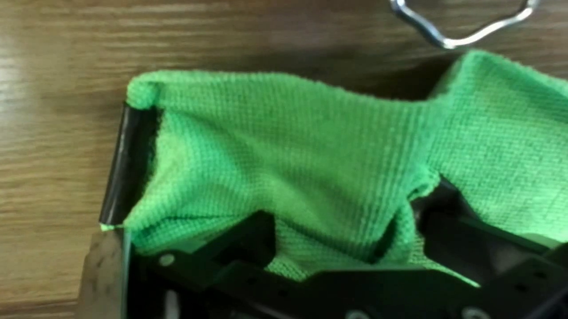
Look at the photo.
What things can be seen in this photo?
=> A piece of fabric, a shiny wavy metal object, black gripper parts and a brown wood-grain surface are in view.
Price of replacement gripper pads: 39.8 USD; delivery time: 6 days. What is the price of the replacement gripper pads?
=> 39.8 USD
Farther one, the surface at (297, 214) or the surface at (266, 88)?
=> The surface at (297, 214).
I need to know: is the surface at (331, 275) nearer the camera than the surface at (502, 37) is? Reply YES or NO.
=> YES.
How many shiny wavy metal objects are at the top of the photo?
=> Just one.
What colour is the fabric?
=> The fabric is bright green.
